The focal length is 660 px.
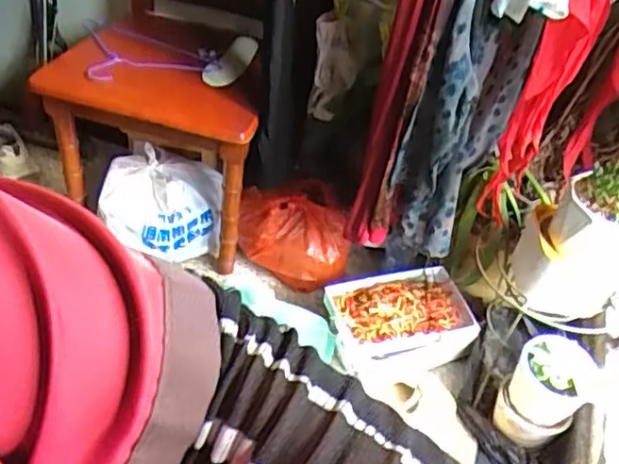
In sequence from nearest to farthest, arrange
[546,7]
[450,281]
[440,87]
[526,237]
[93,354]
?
[93,354] < [546,7] < [440,87] < [526,237] < [450,281]

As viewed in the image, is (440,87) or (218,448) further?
(440,87)

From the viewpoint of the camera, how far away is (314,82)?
135.5 centimetres

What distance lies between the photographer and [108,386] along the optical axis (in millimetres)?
192

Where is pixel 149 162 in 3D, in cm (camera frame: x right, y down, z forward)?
(-36.2, -15.7, 148.0)

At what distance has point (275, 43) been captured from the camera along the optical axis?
4.545ft

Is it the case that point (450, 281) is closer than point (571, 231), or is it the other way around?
point (571, 231)

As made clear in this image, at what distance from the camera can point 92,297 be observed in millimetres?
198

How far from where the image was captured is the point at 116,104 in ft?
4.071

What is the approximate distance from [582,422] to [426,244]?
16.12 inches

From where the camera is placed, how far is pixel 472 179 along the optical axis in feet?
4.311

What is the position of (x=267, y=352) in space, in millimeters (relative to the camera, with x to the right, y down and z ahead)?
(-14, 41, 221)

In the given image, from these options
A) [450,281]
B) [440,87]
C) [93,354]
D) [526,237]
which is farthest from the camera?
[450,281]

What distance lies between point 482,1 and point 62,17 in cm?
108.8

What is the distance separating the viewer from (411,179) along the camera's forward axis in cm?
122.7

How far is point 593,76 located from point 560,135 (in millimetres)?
120

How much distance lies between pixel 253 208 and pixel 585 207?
0.690 m

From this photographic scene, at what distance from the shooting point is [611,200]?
1.043 m

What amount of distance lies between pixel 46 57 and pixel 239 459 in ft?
5.645

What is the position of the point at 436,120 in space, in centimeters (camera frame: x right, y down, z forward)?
(20.3, -17.9, 106.1)

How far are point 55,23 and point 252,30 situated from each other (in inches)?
19.08

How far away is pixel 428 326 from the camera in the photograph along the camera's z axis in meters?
1.323

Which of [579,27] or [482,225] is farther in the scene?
[482,225]
